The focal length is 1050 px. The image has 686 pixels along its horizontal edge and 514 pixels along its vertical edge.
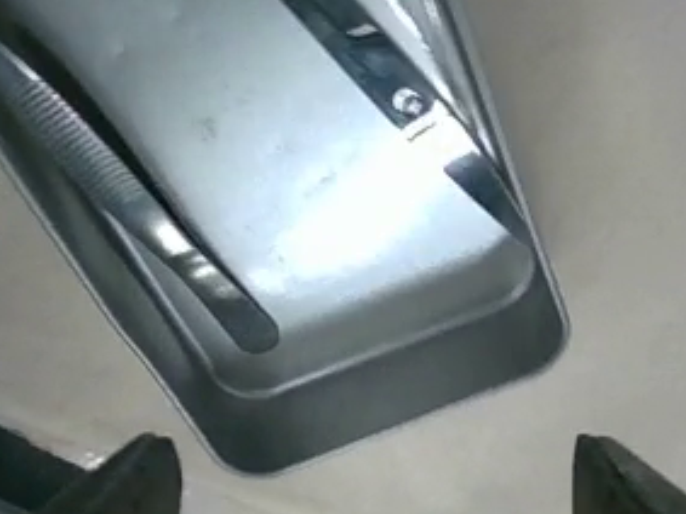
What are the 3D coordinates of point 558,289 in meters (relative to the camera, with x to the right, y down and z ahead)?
(0.050, 0.008, 0.240)

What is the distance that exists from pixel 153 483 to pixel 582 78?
0.140 meters

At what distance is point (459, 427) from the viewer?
282mm

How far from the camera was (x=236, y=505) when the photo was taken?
290 millimetres

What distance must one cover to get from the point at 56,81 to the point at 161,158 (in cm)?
2.9

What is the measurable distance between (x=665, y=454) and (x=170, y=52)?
0.177 m

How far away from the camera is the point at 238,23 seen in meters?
0.216

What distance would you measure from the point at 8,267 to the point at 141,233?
3.3 centimetres

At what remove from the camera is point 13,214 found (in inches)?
9.28

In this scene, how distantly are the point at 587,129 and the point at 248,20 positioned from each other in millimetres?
78

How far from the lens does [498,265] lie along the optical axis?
0.253 m

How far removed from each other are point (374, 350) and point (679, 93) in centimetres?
9.4

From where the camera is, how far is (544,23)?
0.220 metres

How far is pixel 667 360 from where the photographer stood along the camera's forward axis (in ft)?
0.898

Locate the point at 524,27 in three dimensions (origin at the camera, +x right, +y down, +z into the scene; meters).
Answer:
(0.038, -0.047, 0.220)

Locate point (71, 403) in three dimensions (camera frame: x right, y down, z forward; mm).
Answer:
(-68, 37, 262)

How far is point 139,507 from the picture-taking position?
12.0 centimetres

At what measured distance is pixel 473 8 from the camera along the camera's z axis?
217 mm
